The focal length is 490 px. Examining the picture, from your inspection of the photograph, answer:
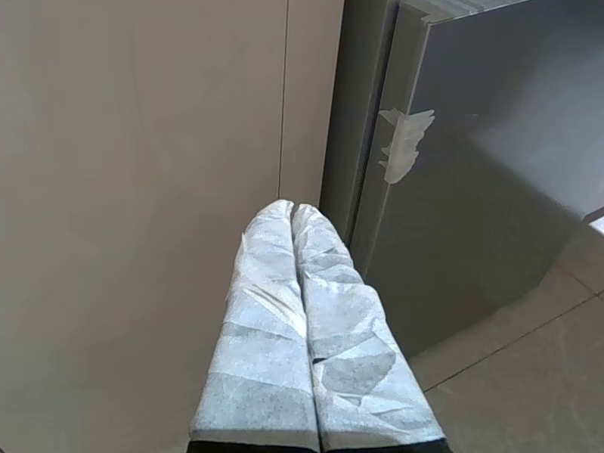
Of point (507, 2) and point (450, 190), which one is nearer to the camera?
point (507, 2)

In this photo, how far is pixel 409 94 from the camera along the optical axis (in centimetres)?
54.6

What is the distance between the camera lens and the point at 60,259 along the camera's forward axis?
20.48 inches

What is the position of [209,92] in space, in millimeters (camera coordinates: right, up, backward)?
(-94, 135, -500)

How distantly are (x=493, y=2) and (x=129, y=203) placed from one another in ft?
1.418

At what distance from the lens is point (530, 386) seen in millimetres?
1162

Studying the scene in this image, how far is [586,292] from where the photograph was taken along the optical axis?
1381 millimetres

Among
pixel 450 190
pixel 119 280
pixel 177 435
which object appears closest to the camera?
pixel 119 280

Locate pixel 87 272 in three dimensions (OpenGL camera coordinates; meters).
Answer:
(-0.252, -0.054, -0.556)

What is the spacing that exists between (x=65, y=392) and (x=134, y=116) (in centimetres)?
44.7

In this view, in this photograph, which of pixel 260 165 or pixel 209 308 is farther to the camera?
pixel 209 308

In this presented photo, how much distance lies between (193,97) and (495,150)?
44.1cm

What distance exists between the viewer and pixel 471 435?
1.068 metres

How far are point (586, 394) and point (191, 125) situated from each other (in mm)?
1099

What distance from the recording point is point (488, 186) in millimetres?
789

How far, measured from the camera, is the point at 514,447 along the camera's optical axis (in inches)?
41.64

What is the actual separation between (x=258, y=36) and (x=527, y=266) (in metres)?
0.920

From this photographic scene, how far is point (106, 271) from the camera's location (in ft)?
1.883

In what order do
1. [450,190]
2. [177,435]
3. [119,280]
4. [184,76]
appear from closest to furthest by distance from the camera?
[184,76] → [119,280] → [450,190] → [177,435]

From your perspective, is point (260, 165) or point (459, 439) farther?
point (459, 439)

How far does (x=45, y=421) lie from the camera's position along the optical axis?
2.299 ft

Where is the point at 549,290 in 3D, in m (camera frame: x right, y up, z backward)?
(0.649, -0.169, -1.375)

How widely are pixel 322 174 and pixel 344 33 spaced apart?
20.4 centimetres
